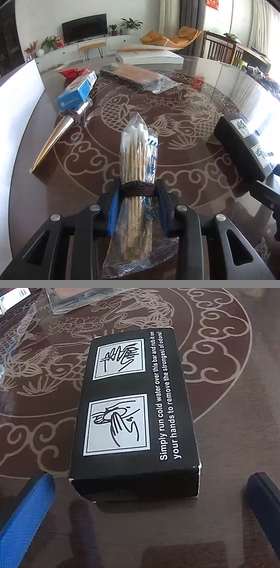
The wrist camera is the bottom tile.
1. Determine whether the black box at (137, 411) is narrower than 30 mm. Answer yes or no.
no
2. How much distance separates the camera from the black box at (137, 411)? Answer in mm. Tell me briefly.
Seen from the camera, the black box at (137, 411) lies at a depth of 118 mm.
